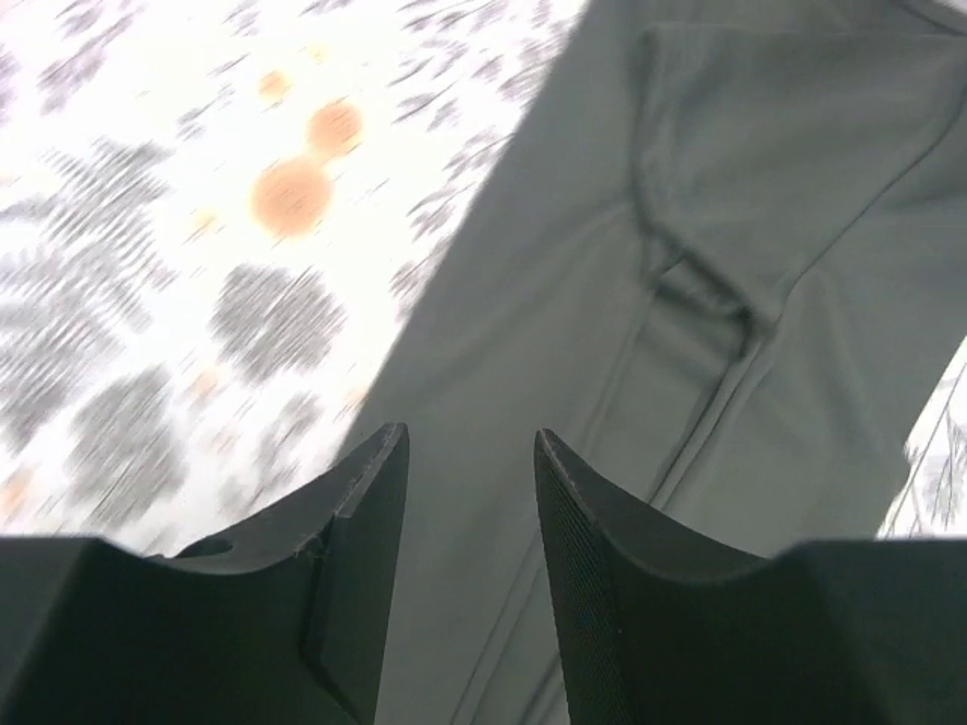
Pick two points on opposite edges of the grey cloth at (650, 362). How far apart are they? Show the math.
Physical size ≈ 26.4 cm
Edge pixels: (389, 362), (945, 362)
Size in pixels = 945 - 389 = 556 px
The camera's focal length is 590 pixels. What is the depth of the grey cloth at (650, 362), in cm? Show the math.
Distance from the camera = focal length * physical size / size in pixels = 590 * 26.4 / 556 = 28.0 cm
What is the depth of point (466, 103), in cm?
28.7
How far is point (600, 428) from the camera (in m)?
0.274
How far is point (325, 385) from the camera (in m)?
0.274
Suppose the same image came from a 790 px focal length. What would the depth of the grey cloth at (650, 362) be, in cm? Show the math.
Distance from the camera = focal length * physical size / size in pixels = 790 * 26.4 / 556 = 37.5 cm
